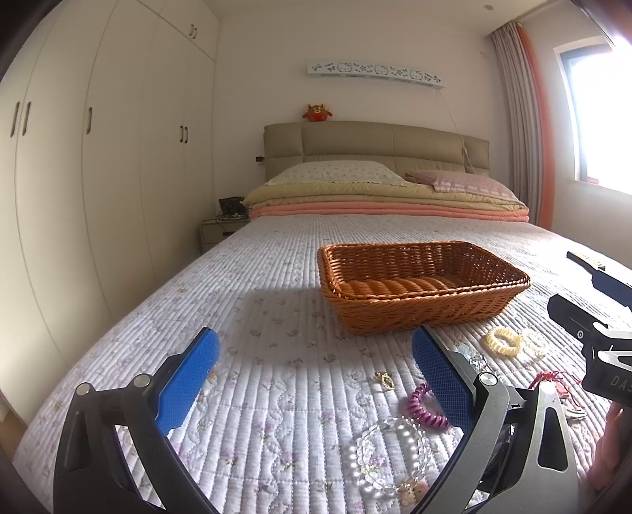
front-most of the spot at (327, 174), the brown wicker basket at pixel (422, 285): The brown wicker basket at pixel (422, 285).
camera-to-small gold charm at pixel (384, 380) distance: 200 mm.
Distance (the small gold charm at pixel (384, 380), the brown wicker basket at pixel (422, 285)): 185 mm.
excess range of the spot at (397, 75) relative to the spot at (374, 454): 1350 mm.
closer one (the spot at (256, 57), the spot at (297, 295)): The spot at (297, 295).
